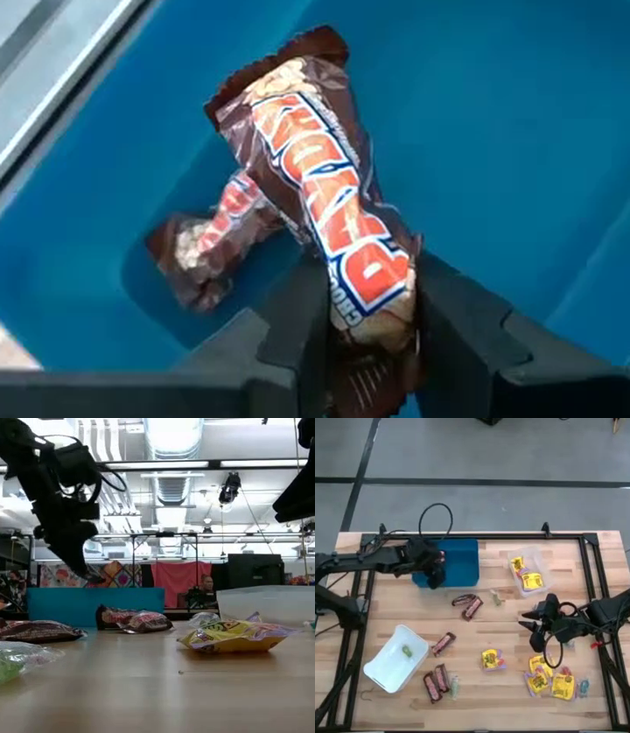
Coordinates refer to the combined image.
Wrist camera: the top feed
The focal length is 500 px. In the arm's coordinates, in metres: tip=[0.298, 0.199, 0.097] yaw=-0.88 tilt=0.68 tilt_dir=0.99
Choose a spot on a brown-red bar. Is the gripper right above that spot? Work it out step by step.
Brown-red bar: pixel (330, 212)
Going straight down, the gripper lands at: (365, 266)
Gap right in the image: about -0.003 m
Gap up in the image: about 0.008 m
Image right, in the arm's axes = (cos(yaw), sin(yaw)) = (cos(-0.88), sin(-0.88)) = (0.637, -0.771)
Image up, in the arm's axes = (-sin(yaw), cos(yaw)) = (0.771, 0.637)
Move = gap right * image right + gap up * image up = -0.003 * (0.637, -0.771) + 0.008 * (0.771, 0.637) = (0.004, 0.007) m
Target = tip + move = (0.298, 0.199) + (0.004, 0.007) = (0.302, 0.206) m
Distance to move = sqrt(0.004^2 + 0.007^2) = 0.008 m
Lined up (within 0.02 m)? 0.008 < 0.02, so yes
